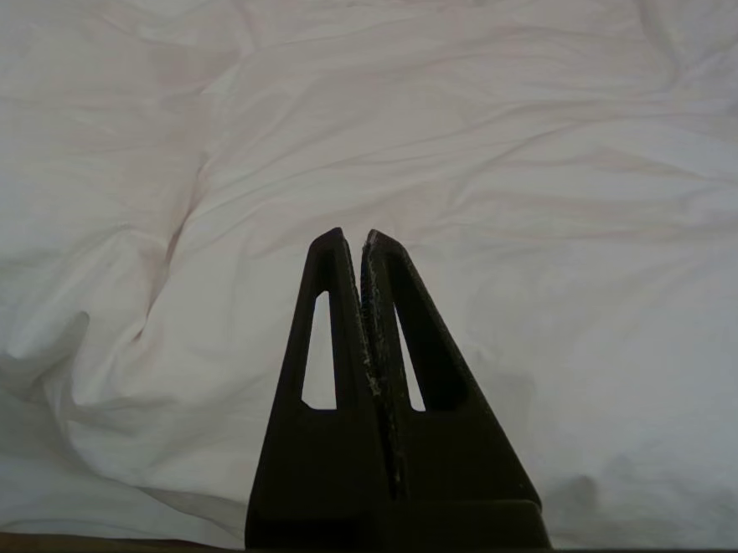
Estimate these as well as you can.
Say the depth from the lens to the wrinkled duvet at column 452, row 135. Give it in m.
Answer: approximately 0.550 m
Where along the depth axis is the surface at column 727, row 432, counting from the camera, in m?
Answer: approximately 0.365 m
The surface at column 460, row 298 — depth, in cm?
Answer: approximately 39.6 cm
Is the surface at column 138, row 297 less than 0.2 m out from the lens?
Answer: no
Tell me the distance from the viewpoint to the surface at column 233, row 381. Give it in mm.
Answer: approximately 338 mm
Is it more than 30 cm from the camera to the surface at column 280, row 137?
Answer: yes
